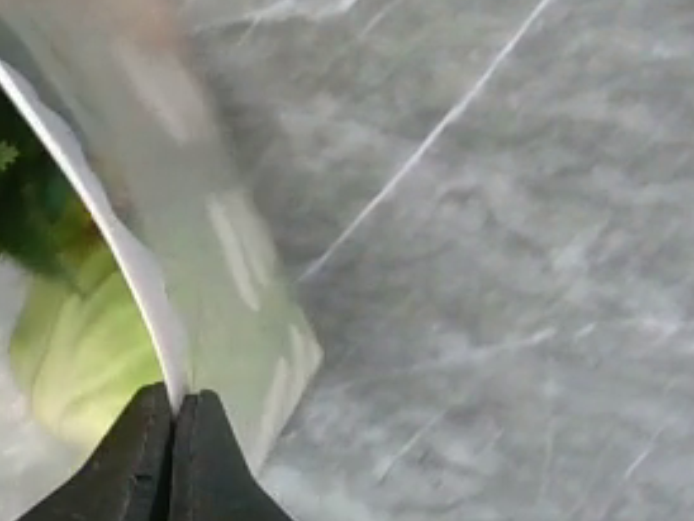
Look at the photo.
measured depth of point (391, 87) (mm): 387
range to point (345, 294) (mm): 391
point (348, 130) distance to camera (mm): 387
point (290, 185) range from camera (mm): 388
